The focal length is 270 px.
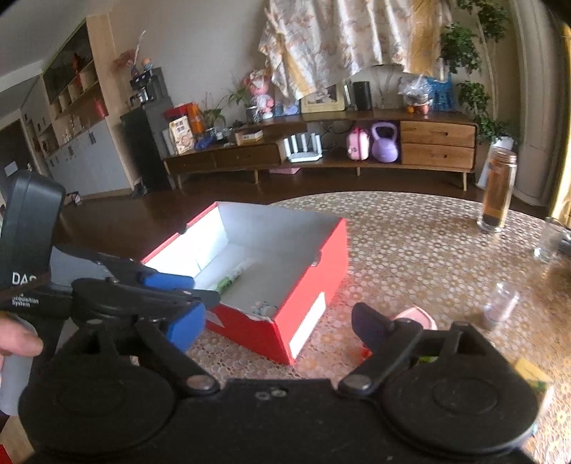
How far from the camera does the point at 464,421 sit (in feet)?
0.120

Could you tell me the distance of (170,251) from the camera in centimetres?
45.7

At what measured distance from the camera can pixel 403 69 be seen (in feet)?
4.335

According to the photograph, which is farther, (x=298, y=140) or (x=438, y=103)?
(x=298, y=140)

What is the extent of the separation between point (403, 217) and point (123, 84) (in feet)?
9.806

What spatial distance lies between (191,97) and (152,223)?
1.220 metres

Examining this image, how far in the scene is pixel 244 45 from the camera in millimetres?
1653

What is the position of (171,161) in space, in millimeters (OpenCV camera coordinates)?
(-1004, -759, 2218)

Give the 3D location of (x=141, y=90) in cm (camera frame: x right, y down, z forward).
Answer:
(-134.8, -148.0, 199.6)

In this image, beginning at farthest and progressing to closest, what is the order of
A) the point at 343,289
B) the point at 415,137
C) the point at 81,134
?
1. the point at 81,134
2. the point at 415,137
3. the point at 343,289

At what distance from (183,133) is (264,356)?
228.0cm

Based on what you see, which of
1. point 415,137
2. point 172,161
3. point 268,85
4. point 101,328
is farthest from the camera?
point 172,161

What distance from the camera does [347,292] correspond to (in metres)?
0.415

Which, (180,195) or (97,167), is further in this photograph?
(97,167)

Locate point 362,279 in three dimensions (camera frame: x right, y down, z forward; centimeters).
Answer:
(13.8, 6.0, 43.1)

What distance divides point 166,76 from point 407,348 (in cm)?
280.6

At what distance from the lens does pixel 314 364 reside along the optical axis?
324 mm

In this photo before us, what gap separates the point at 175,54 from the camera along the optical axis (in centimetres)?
184.7

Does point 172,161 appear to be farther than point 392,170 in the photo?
Yes

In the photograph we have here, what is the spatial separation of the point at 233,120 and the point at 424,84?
1.553m

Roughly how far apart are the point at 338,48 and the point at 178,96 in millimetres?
1569

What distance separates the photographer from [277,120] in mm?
1809

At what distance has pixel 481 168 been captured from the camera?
1.321 m
